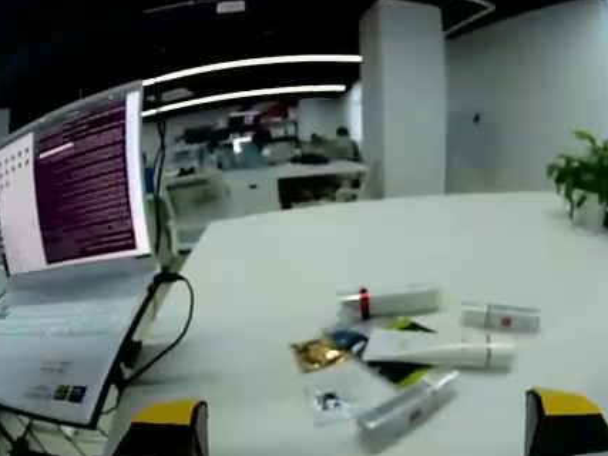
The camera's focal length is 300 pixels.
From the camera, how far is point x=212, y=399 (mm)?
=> 314 millimeters or so.
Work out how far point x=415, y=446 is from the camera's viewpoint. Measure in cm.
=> 21.7 centimeters.
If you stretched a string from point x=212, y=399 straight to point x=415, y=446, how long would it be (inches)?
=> About 9.3 inches apart.
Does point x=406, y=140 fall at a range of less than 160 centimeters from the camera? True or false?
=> False.
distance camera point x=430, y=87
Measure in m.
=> It's roughly 2.731 meters from the lens.
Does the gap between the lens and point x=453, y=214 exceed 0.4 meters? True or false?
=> True.
